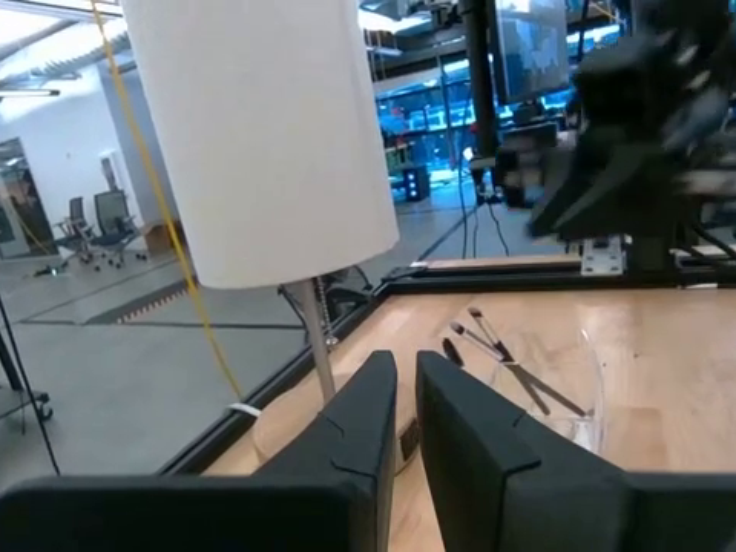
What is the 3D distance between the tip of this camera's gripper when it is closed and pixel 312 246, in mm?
210

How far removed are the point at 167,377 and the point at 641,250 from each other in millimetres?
2715

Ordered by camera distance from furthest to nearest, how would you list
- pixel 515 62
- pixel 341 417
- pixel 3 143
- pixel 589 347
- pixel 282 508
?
pixel 3 143 > pixel 515 62 > pixel 589 347 > pixel 341 417 > pixel 282 508

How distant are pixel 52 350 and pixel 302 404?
4.029 metres

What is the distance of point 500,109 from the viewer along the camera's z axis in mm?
1153

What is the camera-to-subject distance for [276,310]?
3.662 m

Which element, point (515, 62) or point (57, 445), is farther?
point (57, 445)

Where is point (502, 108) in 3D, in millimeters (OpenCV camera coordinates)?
(307, -386, 1153)

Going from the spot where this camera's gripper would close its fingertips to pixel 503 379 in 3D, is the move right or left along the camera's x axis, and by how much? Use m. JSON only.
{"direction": "right", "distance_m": 0.124}

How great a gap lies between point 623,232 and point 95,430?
264.6 cm

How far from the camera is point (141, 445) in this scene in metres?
2.149

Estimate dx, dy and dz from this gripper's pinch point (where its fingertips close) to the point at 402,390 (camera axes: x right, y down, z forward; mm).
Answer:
(23, 79, 322)

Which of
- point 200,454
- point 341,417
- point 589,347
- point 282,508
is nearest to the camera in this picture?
point 282,508

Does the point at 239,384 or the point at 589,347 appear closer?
the point at 589,347

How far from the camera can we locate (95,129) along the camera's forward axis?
527.2 cm

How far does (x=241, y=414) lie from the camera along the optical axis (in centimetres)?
47.2

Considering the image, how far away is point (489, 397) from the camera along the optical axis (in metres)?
0.081

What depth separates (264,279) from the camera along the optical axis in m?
0.313

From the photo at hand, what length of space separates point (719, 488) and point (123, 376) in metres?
3.321

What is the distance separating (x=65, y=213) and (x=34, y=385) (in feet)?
9.289

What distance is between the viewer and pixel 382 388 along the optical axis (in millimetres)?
84

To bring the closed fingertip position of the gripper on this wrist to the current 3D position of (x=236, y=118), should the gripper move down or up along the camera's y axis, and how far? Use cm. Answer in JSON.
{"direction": "up", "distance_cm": 11.3}

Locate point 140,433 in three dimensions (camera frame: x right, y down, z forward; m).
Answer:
(-1.059, 0.730, 2.255)

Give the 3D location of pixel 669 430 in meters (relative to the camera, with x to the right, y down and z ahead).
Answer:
(0.225, 0.116, 0.376)

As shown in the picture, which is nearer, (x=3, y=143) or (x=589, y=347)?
(x=589, y=347)

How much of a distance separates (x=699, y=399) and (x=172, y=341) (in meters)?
3.410

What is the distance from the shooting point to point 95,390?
2834 mm
